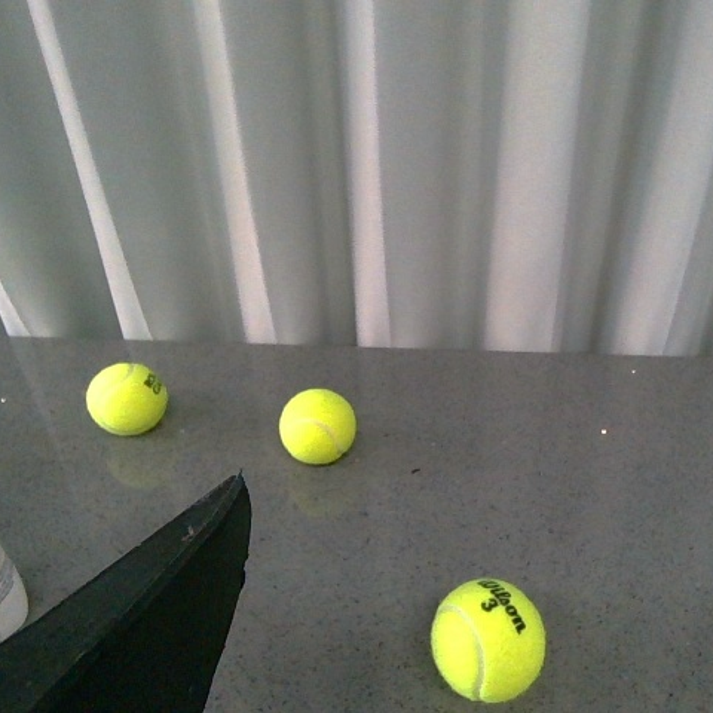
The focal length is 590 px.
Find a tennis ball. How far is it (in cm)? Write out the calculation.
Location: (489, 639)
Opposite edges: (431, 640), (544, 640)
Size in pixels = 544 - 431 = 113 px
Actual size ≈ 6.5 cm
Depth = focal length * actual size / size in pixels = 590 * 6.5 / 113 = 33.9 cm
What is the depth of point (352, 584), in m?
0.420
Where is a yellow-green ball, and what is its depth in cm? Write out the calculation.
Location: (127, 397)
Opposite edges: (99, 372), (154, 427)
Size in pixels = sqrt((154 - 99)^2 + (427 - 372)^2) = 78 px
Actual size ≈ 7.0 cm
Depth = focal length * actual size / size in pixels = 590 * 7.0 / 78 = 52.9 cm
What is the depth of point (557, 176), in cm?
63.0
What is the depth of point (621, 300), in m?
0.717
